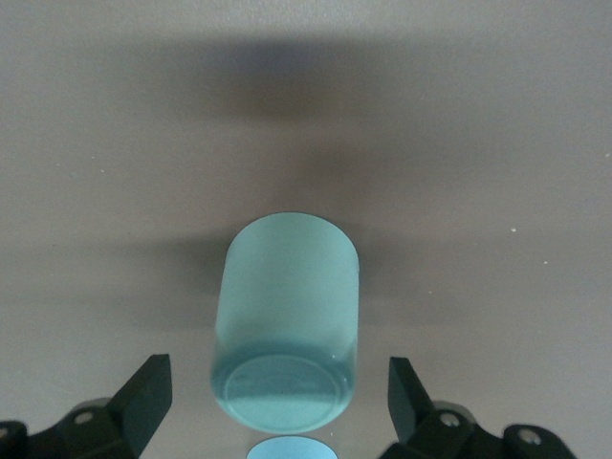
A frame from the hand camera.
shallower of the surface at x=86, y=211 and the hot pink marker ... no hot pink marker in this image
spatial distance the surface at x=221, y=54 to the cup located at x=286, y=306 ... 11 centimetres
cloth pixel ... no cloth in view
